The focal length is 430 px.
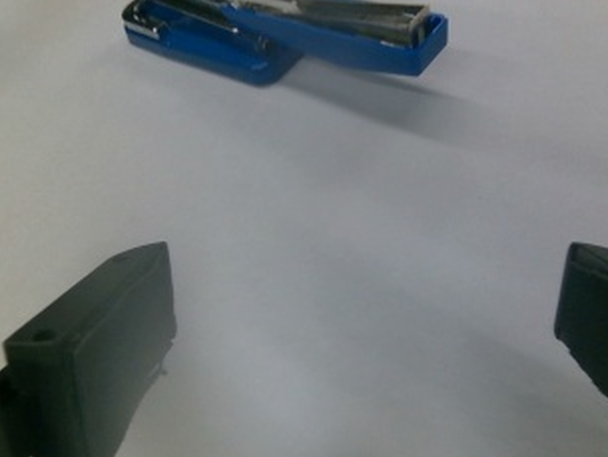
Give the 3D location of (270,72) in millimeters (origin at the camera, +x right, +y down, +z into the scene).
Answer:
(-17, -78, 219)

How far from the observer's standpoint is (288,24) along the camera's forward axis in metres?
0.194

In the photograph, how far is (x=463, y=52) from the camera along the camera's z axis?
7.78 inches

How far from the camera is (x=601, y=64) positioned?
6.79 inches

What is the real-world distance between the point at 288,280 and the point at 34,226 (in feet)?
0.453

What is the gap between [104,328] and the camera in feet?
0.222

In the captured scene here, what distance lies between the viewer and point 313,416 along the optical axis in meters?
0.133

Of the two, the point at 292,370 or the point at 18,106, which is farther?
the point at 18,106

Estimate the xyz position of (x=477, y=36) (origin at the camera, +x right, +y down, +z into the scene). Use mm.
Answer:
(82, -91, 201)

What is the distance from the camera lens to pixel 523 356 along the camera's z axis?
12.5 centimetres

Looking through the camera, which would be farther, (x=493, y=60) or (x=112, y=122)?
(x=112, y=122)

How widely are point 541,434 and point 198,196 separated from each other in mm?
155

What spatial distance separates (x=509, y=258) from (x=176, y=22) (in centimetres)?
22.2

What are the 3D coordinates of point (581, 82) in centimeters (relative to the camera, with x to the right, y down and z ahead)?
(11.3, -5.9, 17.0)

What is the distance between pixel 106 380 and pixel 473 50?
199mm

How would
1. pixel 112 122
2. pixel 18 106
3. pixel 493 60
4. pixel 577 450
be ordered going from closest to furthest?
pixel 577 450 → pixel 493 60 → pixel 112 122 → pixel 18 106

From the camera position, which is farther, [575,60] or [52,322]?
[575,60]

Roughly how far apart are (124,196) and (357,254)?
119 mm

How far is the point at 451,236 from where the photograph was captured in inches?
5.96

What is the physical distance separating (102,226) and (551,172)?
7.47 inches

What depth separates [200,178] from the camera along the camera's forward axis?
0.202 metres

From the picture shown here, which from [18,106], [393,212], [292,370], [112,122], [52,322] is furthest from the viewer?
[18,106]

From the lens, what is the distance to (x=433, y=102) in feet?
0.611
